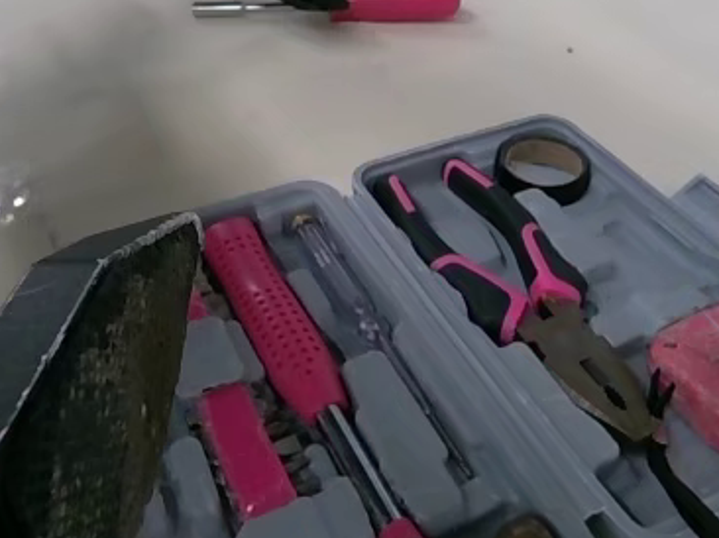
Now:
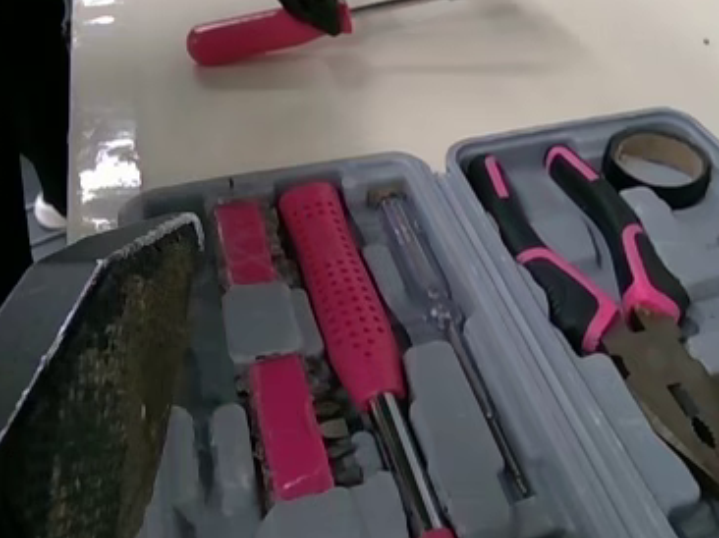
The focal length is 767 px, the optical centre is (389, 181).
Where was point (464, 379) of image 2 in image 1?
[400, 382]
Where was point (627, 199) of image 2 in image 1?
[521, 201]
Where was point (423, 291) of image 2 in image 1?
[350, 307]
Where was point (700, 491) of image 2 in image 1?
[619, 449]
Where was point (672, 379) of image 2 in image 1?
[583, 356]
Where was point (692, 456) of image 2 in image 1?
[609, 420]
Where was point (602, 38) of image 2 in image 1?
[476, 54]
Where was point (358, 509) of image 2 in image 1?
[323, 514]
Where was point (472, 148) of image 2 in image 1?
[375, 169]
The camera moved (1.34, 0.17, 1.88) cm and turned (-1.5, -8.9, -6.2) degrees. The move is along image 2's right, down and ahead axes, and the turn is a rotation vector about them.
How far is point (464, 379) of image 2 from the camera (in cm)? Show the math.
Same point in image 1: (400, 382)
Lens distortion: small
Corrected for the turn = (400, 382) rotated by (1.5, 8.9, 6.2) degrees = (499, 369)
Parallax in x = 499 - 464 = 35 px
Pixels from centre = 499 - 389 = 110 px
Depth = (focal length * move right - pixels from centre * move ahead) / parallax = (767 * 1.34 - 110 * 1.88) / 35 = (1027.78 - 206.8) / 35 = 820.98 / 35 = 23.5 cm
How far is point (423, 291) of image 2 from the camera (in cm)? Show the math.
Same point in image 1: (350, 307)
Lens distortion: small
Corrected for the turn = (350, 307) rotated by (1.5, 8.9, 6.2) degrees = (457, 288)
Parallax in x = 457 - 423 = 34 px
Pixels from centre = 457 - 389 = 68 px
Depth = (focal length * move right - pixels from centre * move ahead) / parallax = (767 * 1.34 - 68 * 1.88) / 34 = (1027.78 - 127.84) / 34 = 899.94 / 34 = 26.5 cm
